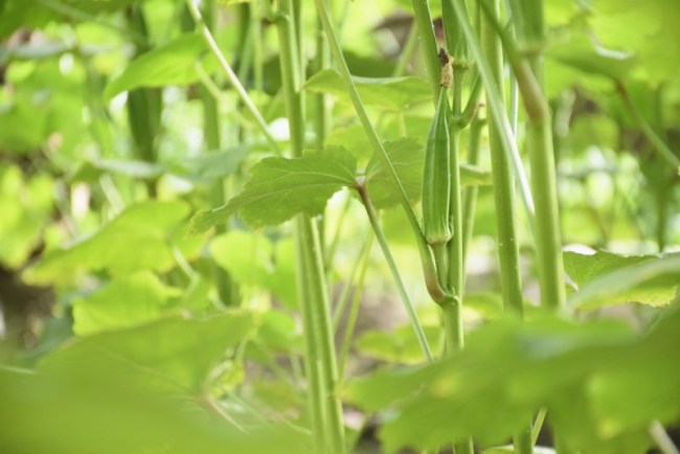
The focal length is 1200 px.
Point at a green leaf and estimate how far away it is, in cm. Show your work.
Location: (155, 353)
Endpoints: (38, 369), (245, 336)
Span in pixels = sqrt((245 - 38)**2 + (369 - 336)**2) = 210 px
Physical span ~ 13.5 cm
Distance = focal length * physical span / span in pixels = 1200 * 13.5 / 210 = 77.1 cm
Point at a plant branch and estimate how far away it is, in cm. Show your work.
Location: (395, 273)
Endpoints: (360, 185), (431, 361)
Span in pixels = sqrt((431 - 360)**2 + (361 - 185)**2) = 190 px
Physical span ~ 12.7 cm
Distance = focal length * physical span / span in pixels = 1200 * 12.7 / 190 = 80.2 cm
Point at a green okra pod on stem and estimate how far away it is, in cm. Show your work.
Location: (438, 166)
Endpoints: (434, 244), (443, 49)
Span in pixels = sqrt((443 - 434)**2 + (244 - 49)**2) = 195 px
Physical span ~ 12.2 cm
Distance = focal length * physical span / span in pixels = 1200 * 12.2 / 195 = 75.1 cm
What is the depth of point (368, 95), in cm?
95.7
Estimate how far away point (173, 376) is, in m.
0.80
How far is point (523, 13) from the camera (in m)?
0.66
